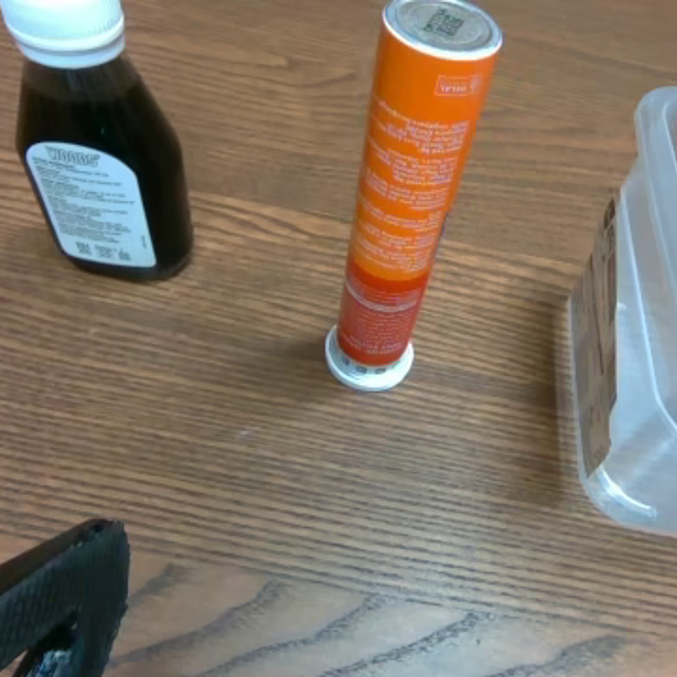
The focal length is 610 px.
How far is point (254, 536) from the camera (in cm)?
19.7
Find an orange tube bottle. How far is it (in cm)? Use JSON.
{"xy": [442, 38], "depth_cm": 13.1}
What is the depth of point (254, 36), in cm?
36.1
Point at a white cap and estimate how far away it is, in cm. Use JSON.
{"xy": [66, 31], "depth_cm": 16.3}
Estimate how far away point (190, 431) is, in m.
0.213
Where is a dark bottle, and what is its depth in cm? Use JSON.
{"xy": [100, 149], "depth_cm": 19.0}
